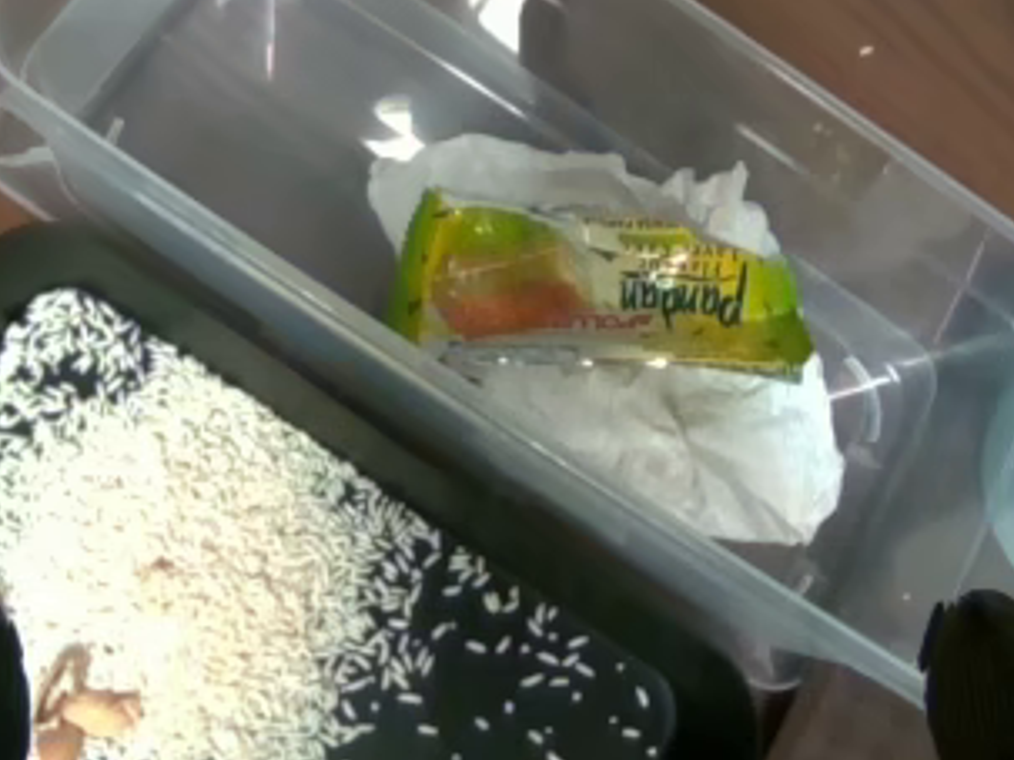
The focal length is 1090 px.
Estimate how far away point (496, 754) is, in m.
0.343
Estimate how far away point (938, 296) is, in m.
0.361
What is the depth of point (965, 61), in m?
0.459
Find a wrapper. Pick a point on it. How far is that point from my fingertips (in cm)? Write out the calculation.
Where the fingertips would meet: at (459, 656), depth ≈ 9.5 cm
Wrapper: at (604, 292), depth ≈ 34.8 cm
Ahead = object depth − fingertip depth = 34.8 − 9.5 = 25.3 cm
Right of the fingertips ≈ 4.3 cm
Down from the fingertips ≈ -2.7 cm
Straight-line distance = √(ahead² + right² + down²) = √(25.3² + 4.3² + (-2.7)²) = 25.8 cm
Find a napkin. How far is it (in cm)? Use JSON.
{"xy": [711, 420], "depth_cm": 35.6}
